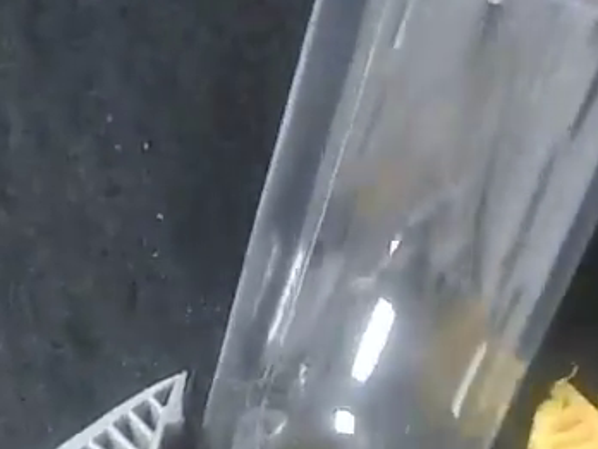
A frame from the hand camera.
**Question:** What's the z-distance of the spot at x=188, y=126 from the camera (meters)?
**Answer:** about 0.127 m

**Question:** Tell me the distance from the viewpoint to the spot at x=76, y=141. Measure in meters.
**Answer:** about 0.128 m

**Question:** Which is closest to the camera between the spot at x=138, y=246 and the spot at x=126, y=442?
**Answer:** the spot at x=126, y=442

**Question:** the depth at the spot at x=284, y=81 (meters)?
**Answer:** about 0.125 m

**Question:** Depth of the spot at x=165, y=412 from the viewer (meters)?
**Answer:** about 0.118 m

